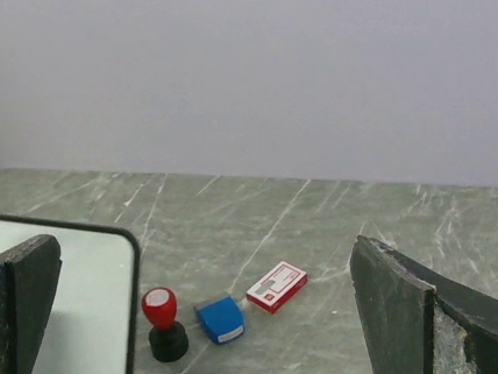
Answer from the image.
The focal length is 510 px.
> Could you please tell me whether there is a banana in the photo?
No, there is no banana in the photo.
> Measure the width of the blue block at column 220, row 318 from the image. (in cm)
4.5
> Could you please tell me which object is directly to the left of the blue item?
A red-topped stamp with a black base
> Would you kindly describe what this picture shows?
A gripper's dark jaws frame a grey marbled surface holding a white board with a black rim, a red and black stamp-like object, a small blue block and a small red and white box, with a plain pale wall behind.
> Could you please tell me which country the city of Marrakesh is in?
Morocco
